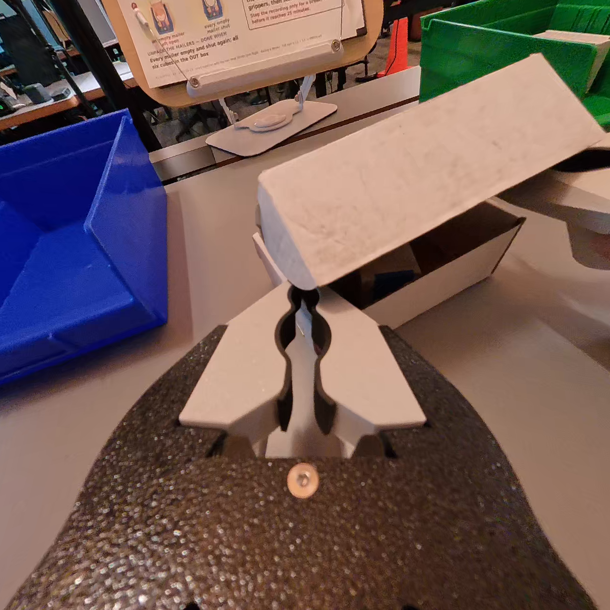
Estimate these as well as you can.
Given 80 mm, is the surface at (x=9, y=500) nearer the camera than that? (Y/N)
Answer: N.
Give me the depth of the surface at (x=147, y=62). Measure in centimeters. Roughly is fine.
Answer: Approximately 33 cm.
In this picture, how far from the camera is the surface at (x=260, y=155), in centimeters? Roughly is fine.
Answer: Roughly 42 cm from the viewpoint.
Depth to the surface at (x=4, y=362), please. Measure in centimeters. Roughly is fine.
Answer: Close to 18 cm.
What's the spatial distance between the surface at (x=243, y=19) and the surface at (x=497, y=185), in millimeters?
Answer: ~407 mm
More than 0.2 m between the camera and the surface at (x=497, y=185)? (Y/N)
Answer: N.
